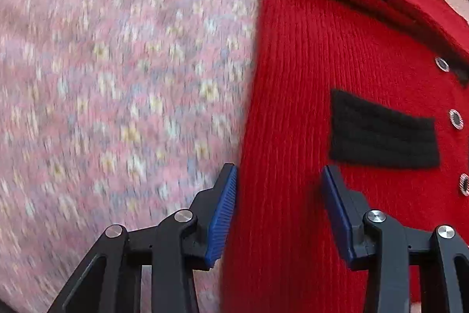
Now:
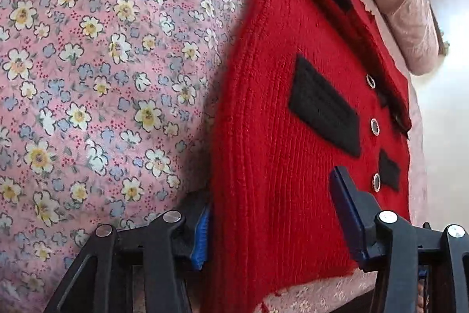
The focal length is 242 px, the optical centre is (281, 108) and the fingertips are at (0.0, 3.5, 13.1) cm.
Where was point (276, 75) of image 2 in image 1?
[307, 130]
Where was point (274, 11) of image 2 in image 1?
[288, 56]
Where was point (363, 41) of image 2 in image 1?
[419, 24]
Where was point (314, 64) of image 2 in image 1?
[358, 88]
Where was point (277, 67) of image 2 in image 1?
[307, 120]
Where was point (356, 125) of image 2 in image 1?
[429, 134]
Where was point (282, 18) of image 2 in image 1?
[302, 57]
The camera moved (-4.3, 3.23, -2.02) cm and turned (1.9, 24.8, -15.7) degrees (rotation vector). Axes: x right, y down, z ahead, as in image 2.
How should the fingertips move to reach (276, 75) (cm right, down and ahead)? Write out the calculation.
Match in image 1: (307, 130)
Lens distortion: small
Corrected for the turn = (307, 130) rotated by (-1.9, -24.8, 15.7) degrees = (192, 131)
Disparity in x = 192 − 276 = -84 px
Pixels from centre = 192 − 281 = -89 px
Depth = (focal length × move right − pixels from centre × move ahead) ÷ disparity = (242 × (-4.3) − (-89) × (-2.02)) ÷ (-84) = (-1040.6 − 179.78) ÷ (-84) = -1220.38 ÷ (-84) = 14.5 cm
Right of the camera = (x − centre x) × depth ÷ focal length = (276 − 281) × 14.5 ÷ 242 = -0.3 cm
Down from the camera = (y − centre y) × depth ÷ focal length = (75 − 108) × 14.5 ÷ 242 = -2.0 cm
From the fingertips = (right, down, depth) − fingertips = (-0.3, -2.0, 14.5) − (0.0, 3.5, 13.1) = (-0.3, -5.5, 1.4) cm
If I closed now, would that point be between the fingertips? no
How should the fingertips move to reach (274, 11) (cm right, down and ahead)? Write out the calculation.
Match in image 1: (288, 56)
Lens distortion: small
Corrected for the turn = (288, 56) rotated by (-1.9, -24.8, 15.7) degrees = (194, 50)
Disparity in x = 194 − 274 = -80 px
Pixels from centre = 194 − 281 = -87 px
Depth = (focal length × move right − pixels from centre × move ahead) ÷ disparity = (242 × (-4.3) − (-87) × (-2.02)) ÷ (-80) = (-1040.6 − 175.74) ÷ (-80) = -1216.34 ÷ (-80) = 15.2 cm
Right of the camera ≈ -0.5 cm
Down from the camera ≈ -6.5 cm
From the fingertips = (right, down, depth) − fingertips = (-0.5, -6.5, 15.2) − (0.0, 3.5, 13.1) = (-0.5, -10.0, 2.1) cm
If I closed now, would that point be between the fingertips? no
